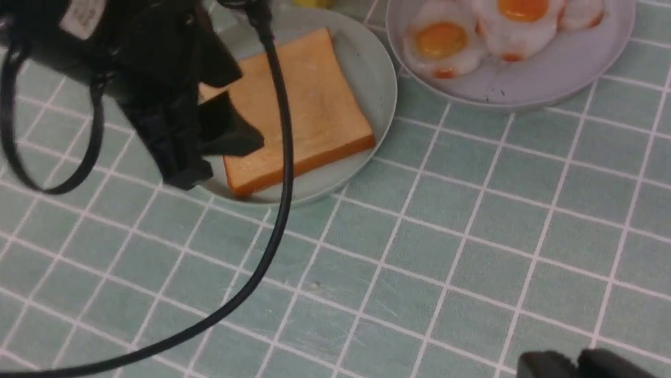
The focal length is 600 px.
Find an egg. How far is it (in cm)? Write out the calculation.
Position in the image: (444, 49)
Opposite edges: (405, 53), (474, 26)
Size in the image = sqrt((474 - 405)^2 + (53 - 26)^2) = 74 px
Actual size: about 6.0 cm
Distance = focal length * actual size / size in the image = 600 * 6.0 / 74 = 48.6 cm
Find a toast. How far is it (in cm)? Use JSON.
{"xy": [331, 129], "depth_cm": 45.2}
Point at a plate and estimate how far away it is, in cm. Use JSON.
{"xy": [530, 84], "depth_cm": 46.1}
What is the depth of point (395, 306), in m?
0.414
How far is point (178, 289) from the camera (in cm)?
45.4
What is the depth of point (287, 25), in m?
0.520
